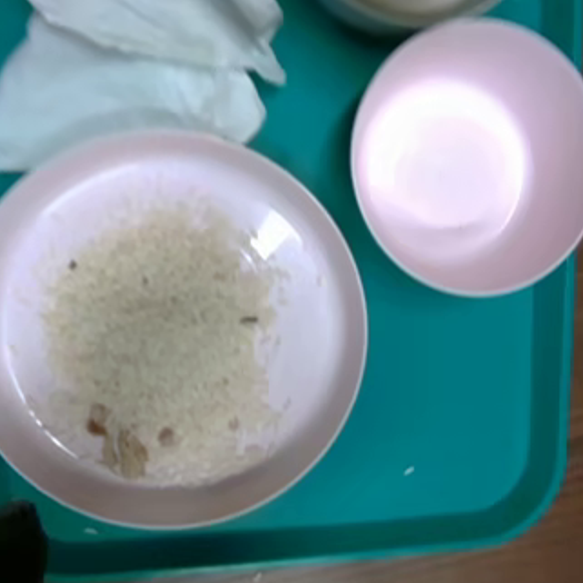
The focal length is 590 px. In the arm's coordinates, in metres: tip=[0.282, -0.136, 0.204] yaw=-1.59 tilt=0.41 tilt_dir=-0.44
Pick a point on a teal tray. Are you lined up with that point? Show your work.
Teal tray: pixel (458, 424)
Going straight down, the gripper lands at: (255, 356)
Offset right in the image ~ 0.111 m
Offset up in the image ~ -0.040 m
Image right, in the arm's axes = (cos(yaw), sin(yaw)) = (cos(-1.59), sin(-1.59)) = (-0.019, -1.000)
Image up, in the arm's axes = (-sin(yaw), cos(yaw)) = (1.000, -0.019)
Move = offset right * image right + offset up * image up = 0.111 * (-0.019, -1.000) + (-0.040) * (1.000, -0.019) = (-0.042, -0.110) m
Goal = tip + move = (0.282, -0.136) + (-0.042, -0.110) = (0.240, -0.246) m
Distance to move = sqrt((-0.042)**2 + (-0.110)**2) = 0.118 m
Lined up (within 0.02 m)? 0.118 >= 0.02, so no
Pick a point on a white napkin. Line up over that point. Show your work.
White napkin: pixel (82, 89)
Going straight down, the gripper lands at: (255, 356)
Offset right in the image ~ -0.078 m
Offset up in the image ~ 0.123 m
Image right, in the arm's axes = (cos(yaw), sin(yaw)) = (cos(-1.59), sin(-1.59)) = (-0.019, -1.000)
Image up, in the arm's axes = (-sin(yaw), cos(yaw)) = (1.000, -0.019)
Move = offset right * image right + offset up * image up = -0.078 * (-0.019, -1.000) + 0.123 * (1.000, -0.019) = (0.124, 0.076) m
Goal = tip + move = (0.282, -0.136) + (0.124, 0.076) = (0.406, -0.060) m
Distance to move = sqrt(0.124**2 + 0.076**2) = 0.145 m
Lined up before the move (within 0.02 m)? 0.145 >= 0.02, so no
